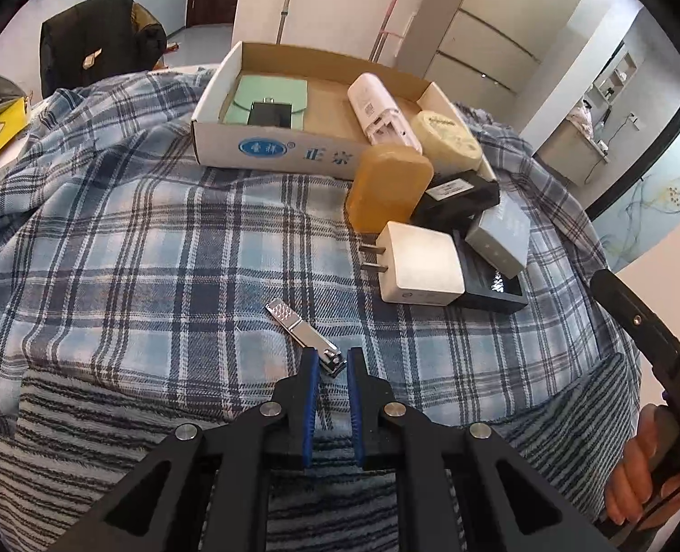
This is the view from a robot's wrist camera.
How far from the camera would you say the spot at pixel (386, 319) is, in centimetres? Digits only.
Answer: 15.6
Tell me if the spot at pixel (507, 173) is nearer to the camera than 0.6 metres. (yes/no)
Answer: Yes
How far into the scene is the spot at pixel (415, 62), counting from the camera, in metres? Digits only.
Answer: 1.044
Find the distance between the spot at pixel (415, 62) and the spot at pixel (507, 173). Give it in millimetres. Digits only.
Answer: 1209
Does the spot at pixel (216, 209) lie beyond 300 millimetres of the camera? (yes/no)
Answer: No
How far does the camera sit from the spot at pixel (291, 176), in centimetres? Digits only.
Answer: 17.0
